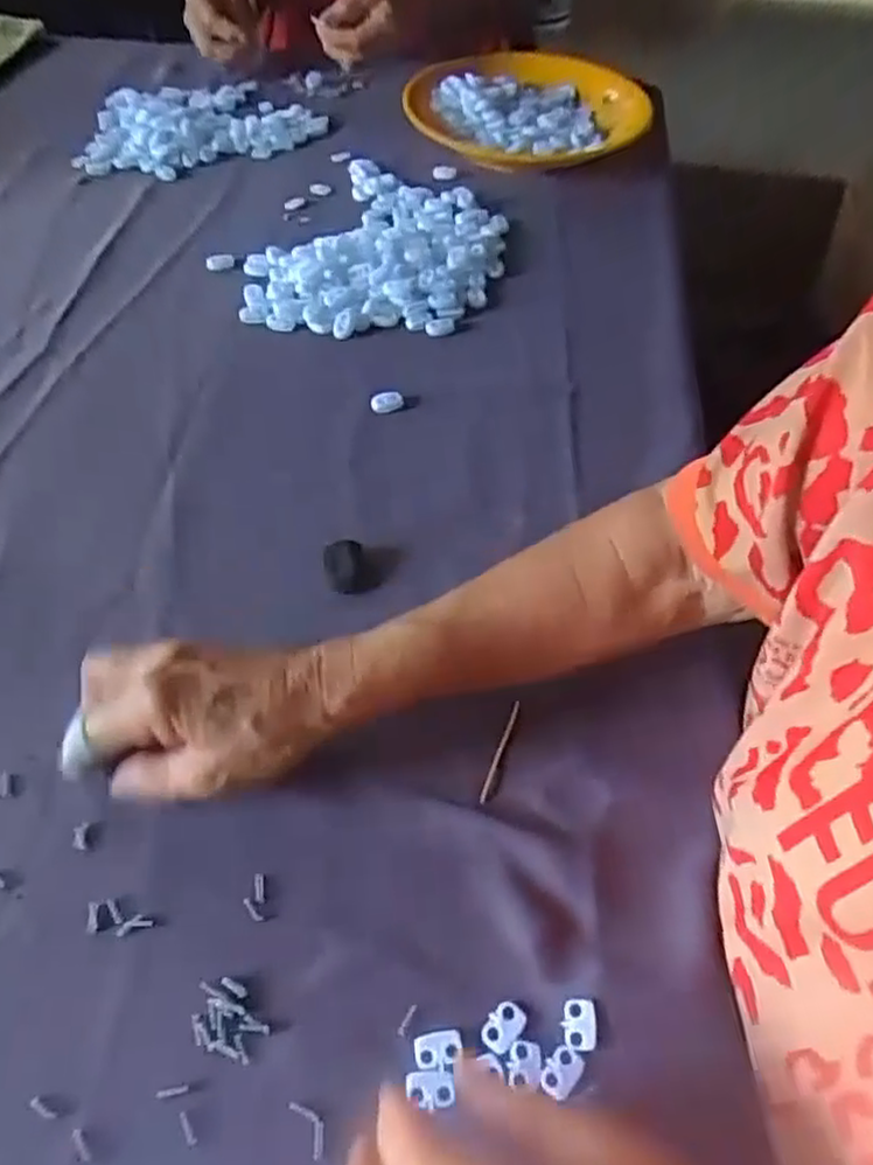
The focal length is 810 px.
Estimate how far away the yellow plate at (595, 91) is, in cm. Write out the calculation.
Opposite edges: (403, 111), (655, 111)
Real size ≈ 25.9 cm
Apparent size = 655 − 403 = 252 px
Distance from the camera = focal length × real size / apparent size = 810 × 25.9 / 252 = 83.2 cm
